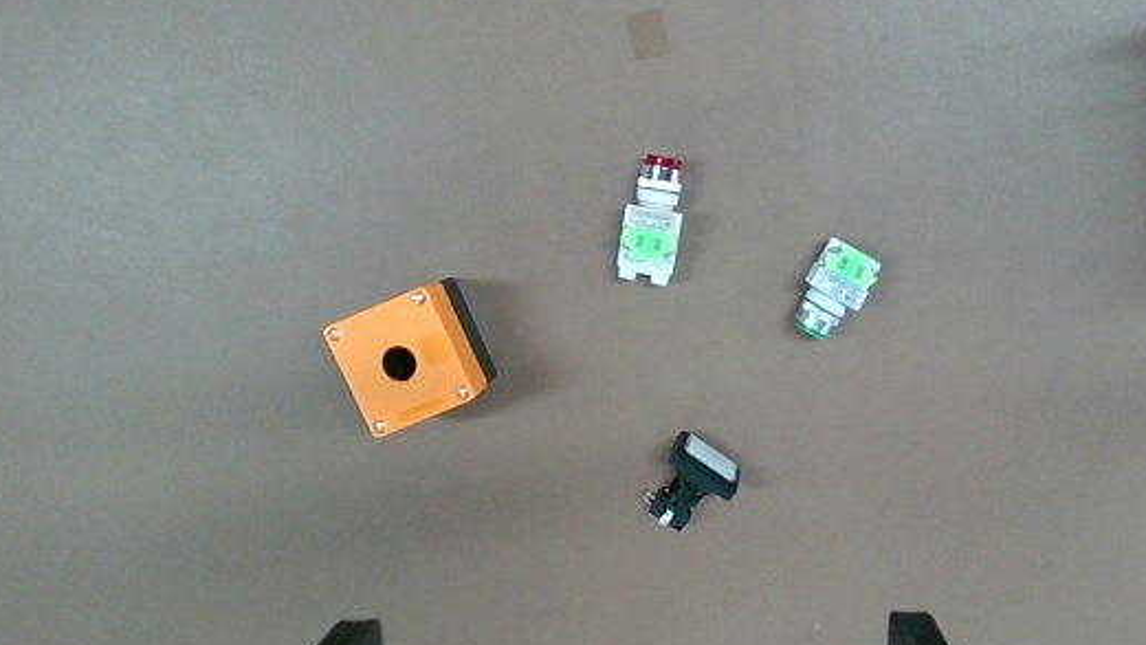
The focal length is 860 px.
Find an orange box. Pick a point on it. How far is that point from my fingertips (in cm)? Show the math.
Where the fingertips would meet: pixel (642, 636), depth ≈ 16.4 cm
Orange box: pixel (412, 353), depth ≈ 52.6 cm
Forward = object depth − fingertip depth = 52.6 − 16.4 = 36.2 cm
Right of the fingertips ≈ -16.4 cm
Down from the fingertips ≈ -3.8 cm
Total distance = √(forward² + right² + down²) = √(36.2² + (-16.4)² + (-3.8)²) = 39.9 cm
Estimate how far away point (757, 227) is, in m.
0.58
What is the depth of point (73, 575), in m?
0.61
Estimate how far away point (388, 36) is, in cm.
55.9
